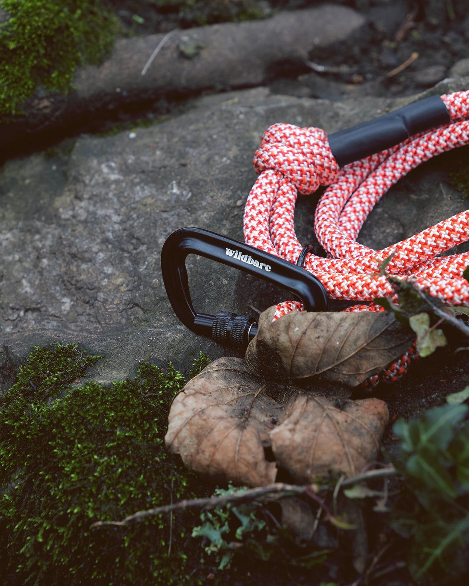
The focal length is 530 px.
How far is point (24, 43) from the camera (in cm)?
32.8
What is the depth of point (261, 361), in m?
0.219
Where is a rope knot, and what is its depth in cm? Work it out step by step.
Position in the image: (297, 156)
Endpoints: (262, 140), (337, 174)
Size in the image = √((337 - 262)² + (174 - 140)²) = 82 px
Actual size ≈ 4.1 cm
Distance from the camera = focal length · actual size / size in the image = 530 · 4.1 / 82 = 26.5 cm
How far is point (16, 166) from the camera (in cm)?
35.3
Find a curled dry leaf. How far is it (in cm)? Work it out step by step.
Position in the image: (269, 428)
Endpoints: (169, 418), (380, 439)
Size in the image = √((380 - 169)² + (439 - 418)²) = 212 px
Actual size ≈ 7.8 cm
Distance from the camera = focal length · actual size / size in the image = 530 · 7.8 / 212 = 19.5 cm
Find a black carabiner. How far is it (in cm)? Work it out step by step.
Position in the image: (239, 261)
Endpoints: (161, 269), (326, 298)
Size in the image = √((326 - 161)² + (298 - 269)²) = 168 px
Actual size ≈ 7.4 cm
Distance from the camera = focal length · actual size / size in the image = 530 · 7.4 / 168 = 23.3 cm
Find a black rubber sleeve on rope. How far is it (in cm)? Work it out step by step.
Position in the image: (388, 130)
Endpoints: (332, 153), (445, 106)
Size in the image = √((445 - 332)² + (153 - 106)²) = 122 px
Actual size ≈ 6.2 cm
Distance from the camera = focal length · actual size / size in the image = 530 · 6.2 / 122 = 26.9 cm
